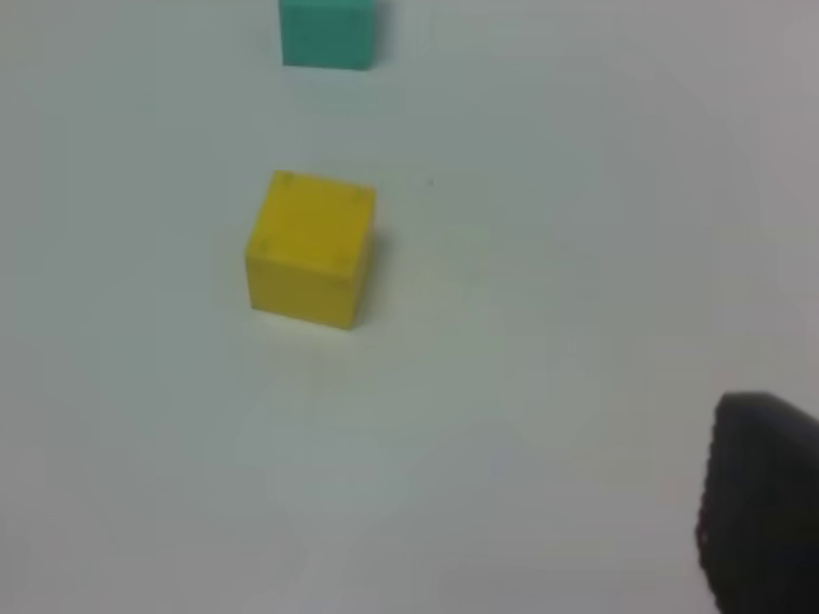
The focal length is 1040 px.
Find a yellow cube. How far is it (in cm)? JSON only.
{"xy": [307, 250], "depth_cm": 38.1}
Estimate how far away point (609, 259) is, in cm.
41.7
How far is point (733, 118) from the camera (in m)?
0.458
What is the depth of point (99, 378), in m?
0.397
